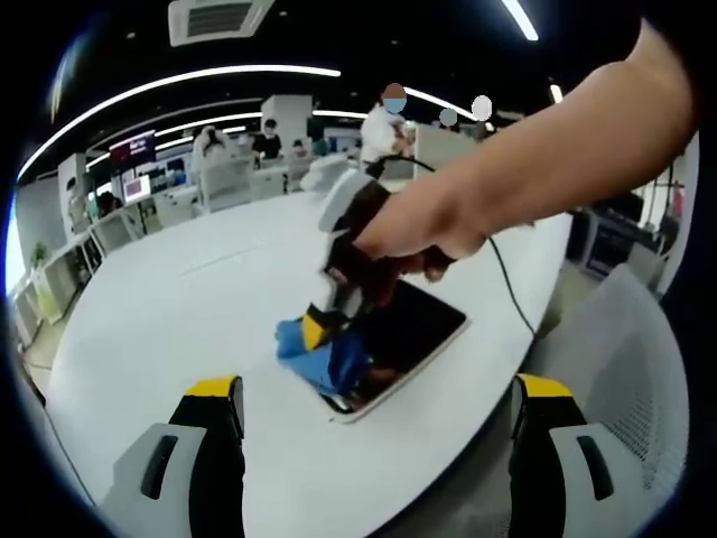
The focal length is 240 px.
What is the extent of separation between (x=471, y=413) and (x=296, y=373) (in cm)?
19.3

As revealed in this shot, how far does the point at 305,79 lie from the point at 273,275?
5.82 metres

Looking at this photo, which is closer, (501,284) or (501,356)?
(501,356)

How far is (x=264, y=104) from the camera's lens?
4.55 metres

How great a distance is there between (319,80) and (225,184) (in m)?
4.46

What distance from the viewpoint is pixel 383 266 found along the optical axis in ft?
0.70

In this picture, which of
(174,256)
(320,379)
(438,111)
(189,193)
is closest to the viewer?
(320,379)

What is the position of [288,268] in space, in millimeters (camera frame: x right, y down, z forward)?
(-168, -10, 456)

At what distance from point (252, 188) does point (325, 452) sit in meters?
2.15

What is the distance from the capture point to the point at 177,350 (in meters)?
0.24

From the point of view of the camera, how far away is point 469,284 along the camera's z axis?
41.6 centimetres

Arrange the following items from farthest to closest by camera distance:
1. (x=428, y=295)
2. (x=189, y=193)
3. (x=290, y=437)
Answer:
(x=189, y=193) > (x=428, y=295) > (x=290, y=437)

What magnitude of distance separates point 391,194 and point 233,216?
861 millimetres

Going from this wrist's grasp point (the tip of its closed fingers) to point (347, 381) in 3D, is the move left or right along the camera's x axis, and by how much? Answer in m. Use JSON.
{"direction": "left", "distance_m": 0.022}

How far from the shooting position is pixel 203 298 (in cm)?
35.2

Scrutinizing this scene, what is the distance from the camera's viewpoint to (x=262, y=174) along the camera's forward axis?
2632mm

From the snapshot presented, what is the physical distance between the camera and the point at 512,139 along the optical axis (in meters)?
0.12

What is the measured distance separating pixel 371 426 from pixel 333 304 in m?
0.12

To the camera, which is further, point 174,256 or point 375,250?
point 174,256

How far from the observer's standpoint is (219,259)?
491 millimetres

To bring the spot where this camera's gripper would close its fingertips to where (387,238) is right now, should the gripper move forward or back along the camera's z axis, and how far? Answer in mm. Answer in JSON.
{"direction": "forward", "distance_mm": 51}

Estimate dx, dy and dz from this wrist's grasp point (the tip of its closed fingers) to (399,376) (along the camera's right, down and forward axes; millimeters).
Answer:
(32, 60, 115)

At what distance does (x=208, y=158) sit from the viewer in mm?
1710

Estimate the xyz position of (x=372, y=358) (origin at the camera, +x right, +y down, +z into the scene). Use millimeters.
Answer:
(0, 97, 263)

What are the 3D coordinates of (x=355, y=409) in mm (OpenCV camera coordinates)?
(-16, 131, 203)

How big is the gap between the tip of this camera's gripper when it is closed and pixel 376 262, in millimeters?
99

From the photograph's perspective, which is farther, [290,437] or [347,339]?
[347,339]
